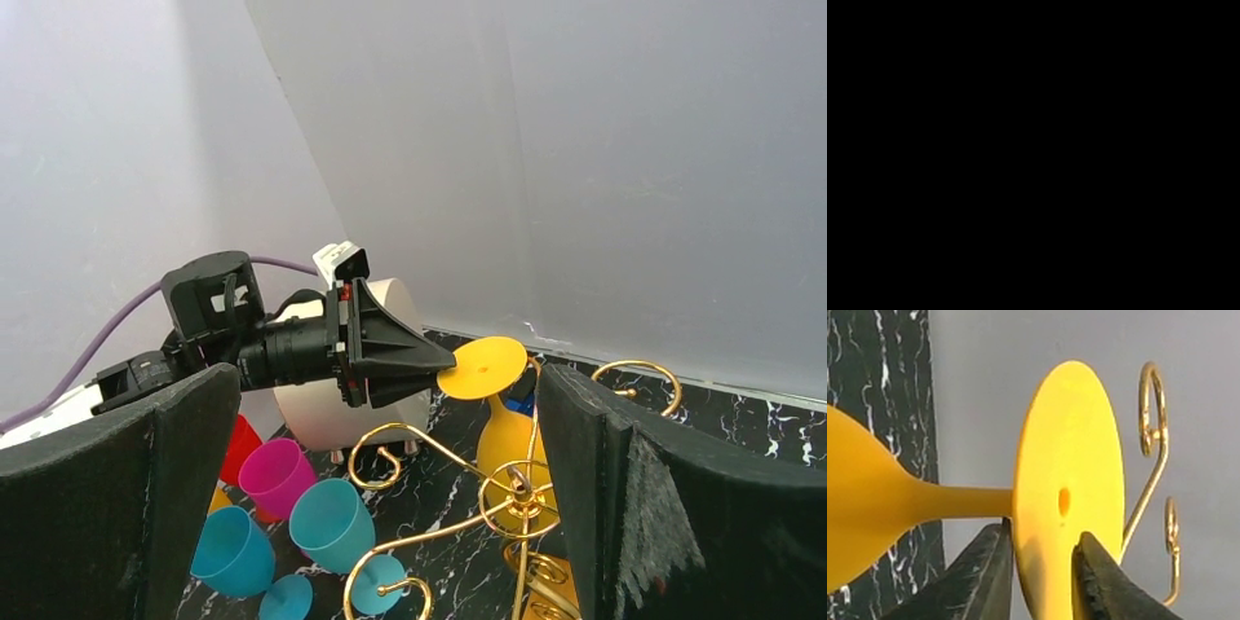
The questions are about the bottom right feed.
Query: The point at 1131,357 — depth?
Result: 75.3 cm
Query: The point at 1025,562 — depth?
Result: 13.7 cm
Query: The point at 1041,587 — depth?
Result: 14.3 cm
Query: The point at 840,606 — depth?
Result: 61.2 cm
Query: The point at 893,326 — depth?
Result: 70.0 cm
